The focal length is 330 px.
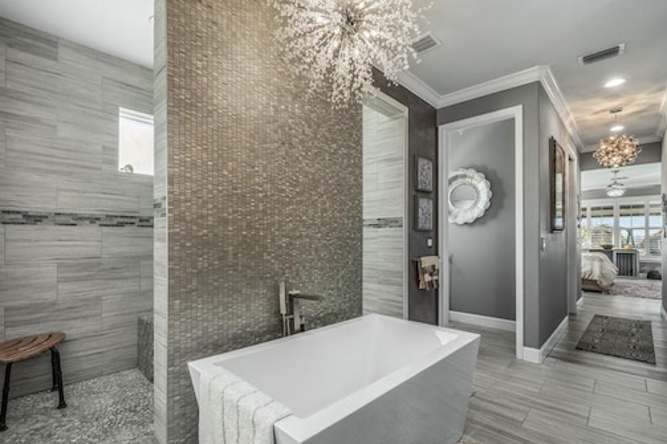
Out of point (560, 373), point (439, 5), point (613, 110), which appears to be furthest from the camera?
point (613, 110)

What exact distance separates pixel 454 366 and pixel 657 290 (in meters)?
8.46

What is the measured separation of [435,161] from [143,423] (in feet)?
12.0

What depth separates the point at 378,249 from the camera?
3.49 m

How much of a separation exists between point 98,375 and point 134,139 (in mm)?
2060

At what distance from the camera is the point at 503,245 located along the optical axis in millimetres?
4475

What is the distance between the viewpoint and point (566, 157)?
4679mm

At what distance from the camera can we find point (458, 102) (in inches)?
152

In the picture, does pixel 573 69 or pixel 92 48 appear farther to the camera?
pixel 573 69

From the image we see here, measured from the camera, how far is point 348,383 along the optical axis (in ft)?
6.84

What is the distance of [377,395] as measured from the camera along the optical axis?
1.21 meters

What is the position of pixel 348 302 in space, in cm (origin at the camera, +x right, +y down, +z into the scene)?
(11, 65, 260)

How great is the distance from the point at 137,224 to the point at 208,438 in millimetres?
2171

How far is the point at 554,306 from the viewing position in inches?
153

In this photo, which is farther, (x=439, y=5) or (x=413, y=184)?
(x=413, y=184)

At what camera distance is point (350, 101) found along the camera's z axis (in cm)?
270

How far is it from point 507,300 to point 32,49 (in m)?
5.41

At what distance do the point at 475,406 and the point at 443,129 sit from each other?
9.57 ft

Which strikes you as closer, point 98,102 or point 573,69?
point 98,102

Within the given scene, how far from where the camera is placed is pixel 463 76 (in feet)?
11.3

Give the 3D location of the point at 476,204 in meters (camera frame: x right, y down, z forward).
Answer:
(1.97, -0.22, 4.70)

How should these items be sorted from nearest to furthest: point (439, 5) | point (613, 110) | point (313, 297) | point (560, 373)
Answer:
point (313, 297)
point (439, 5)
point (560, 373)
point (613, 110)

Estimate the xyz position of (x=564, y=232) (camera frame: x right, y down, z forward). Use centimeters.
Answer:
(299, 15, 444)
